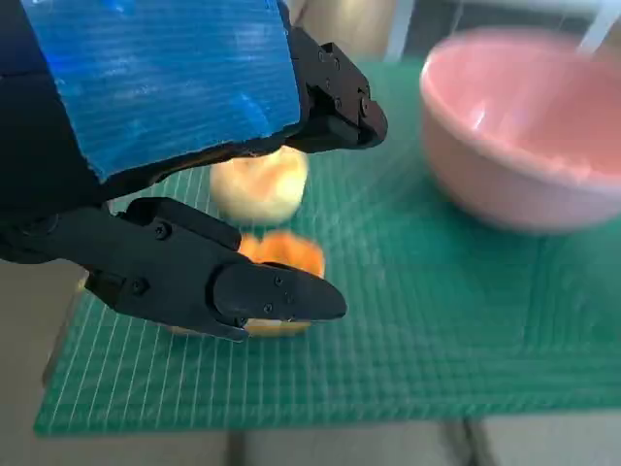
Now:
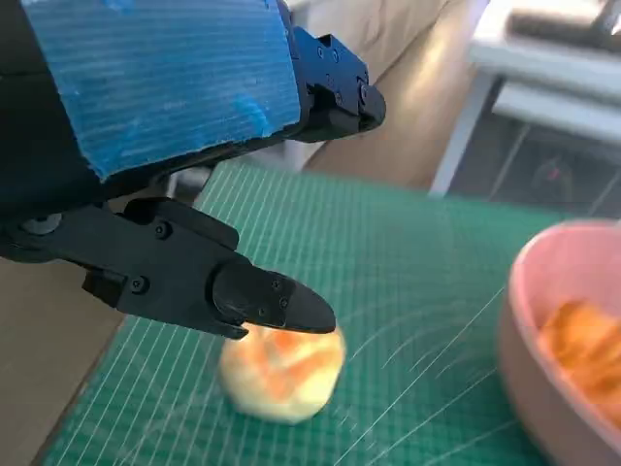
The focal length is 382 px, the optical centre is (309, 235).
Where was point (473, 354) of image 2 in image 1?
[412, 166]
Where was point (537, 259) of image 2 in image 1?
[450, 70]
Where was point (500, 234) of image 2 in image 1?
hidden
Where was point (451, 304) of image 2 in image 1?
[392, 135]
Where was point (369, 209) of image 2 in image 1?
hidden
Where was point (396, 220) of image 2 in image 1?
hidden
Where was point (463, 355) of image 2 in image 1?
[404, 167]
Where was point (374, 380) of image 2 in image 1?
[335, 191]
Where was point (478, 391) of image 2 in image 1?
[418, 188]
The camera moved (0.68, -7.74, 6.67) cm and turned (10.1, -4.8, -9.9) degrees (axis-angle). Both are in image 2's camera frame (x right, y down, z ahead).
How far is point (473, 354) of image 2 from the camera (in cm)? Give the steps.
In image 1: (412, 166)
Lens distortion: small
With the camera's turn undone = (412, 166) rotated by (-10.1, 4.8, 9.9) degrees = (450, 255)
Parallax in y = 255 - 354 = -99 px
Pixels from centre = 255 - 235 = 20 px
Depth = (focal length * move down - pixels from centre * move ahead) / parallax = (382 * (-7.74) - 20 * 6.67) / (-99) = (-2956.68 - 133.4) / (-99) = -3090.08 / (-99) = 31.2 cm
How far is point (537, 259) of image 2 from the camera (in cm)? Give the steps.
In image 1: (450, 70)
Lens distortion: small
With the camera's turn undone = (450, 70) rotated by (-10.1, 4.8, 9.9) degrees = (499, 169)
Parallax in y = 169 - 259 = -90 px
Pixels from centre = 169 - 235 = -66 px
Depth = (focal length * move down - pixels from centre * move ahead) / parallax = (382 * (-7.74) - (-66) * 6.67) / (-90) = (-2956.68 - (-440.22)) / (-90) = -2516.46 / (-90) = 28.0 cm
